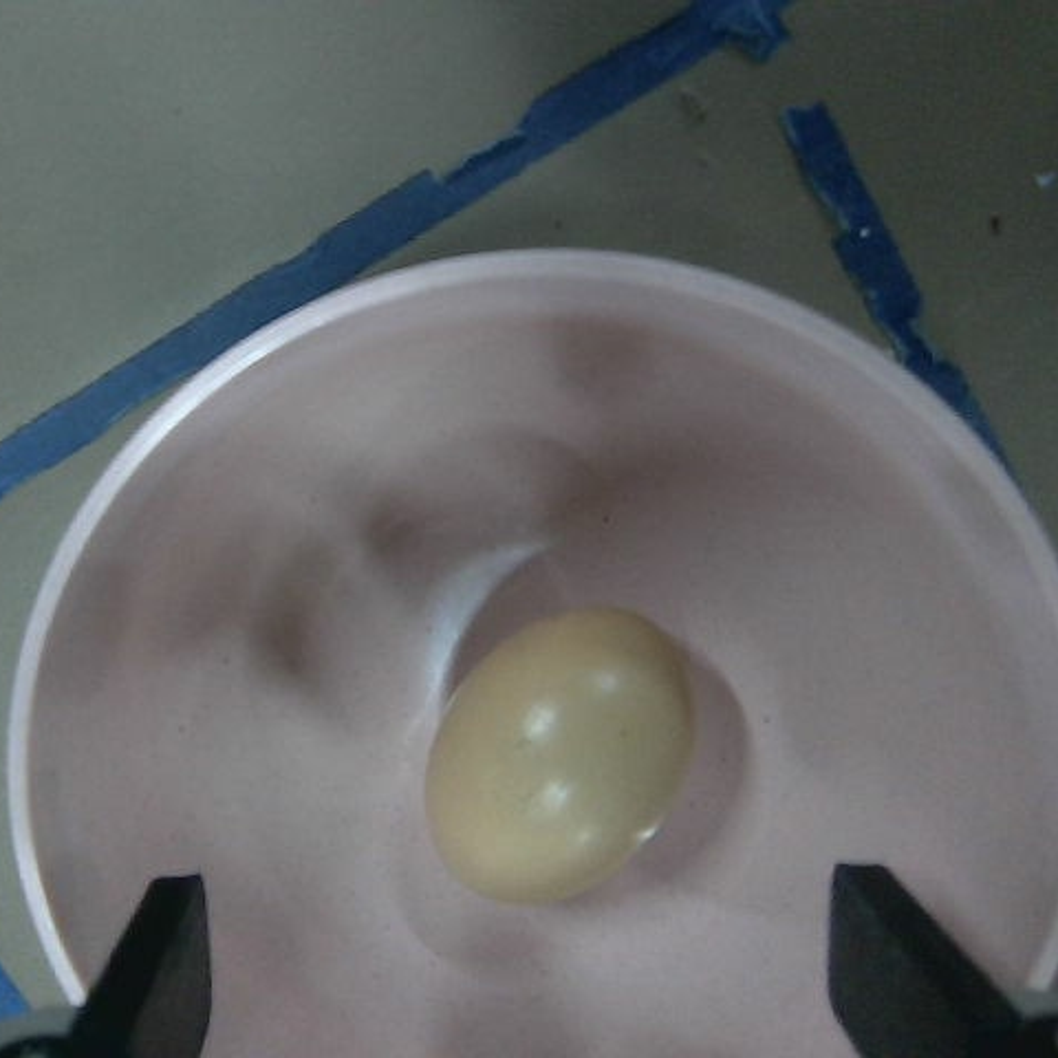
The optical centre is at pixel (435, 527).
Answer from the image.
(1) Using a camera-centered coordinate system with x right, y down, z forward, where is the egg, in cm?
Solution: (2.2, 3.6, 17.1)
